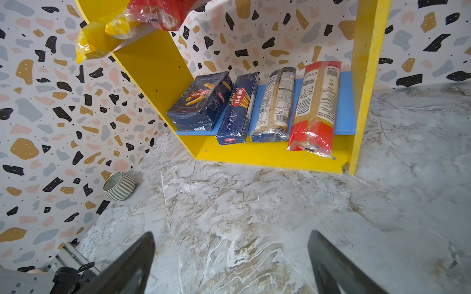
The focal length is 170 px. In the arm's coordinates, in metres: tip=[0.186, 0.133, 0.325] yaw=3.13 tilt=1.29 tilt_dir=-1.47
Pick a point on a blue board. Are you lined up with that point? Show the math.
Blue board: pixel (346, 125)
Spot straight below the gripper: below the image
Error right in the image: about 0.175 m
Error up in the image: about 0.222 m
Image right, in the arm's axes = (cos(yaw), sin(yaw)) = (cos(3.13), sin(3.13)) = (-1.000, 0.012)
Image up, in the arm's axes = (-sin(yaw), cos(yaw)) = (-0.012, -1.000)
Move = error right * image right + error up * image up = 0.175 * (-1.000, 0.012) + 0.222 * (-0.012, -1.000) = (-0.178, -0.220) m
Target = tip + move = (0.186, 0.133) + (-0.178, -0.220) = (0.008, -0.087) m
Distance to move = sqrt((-0.178)^2 + (-0.220)^2) = 0.283 m
Lined up (within 0.02 m)? 0.283 >= 0.02, so no
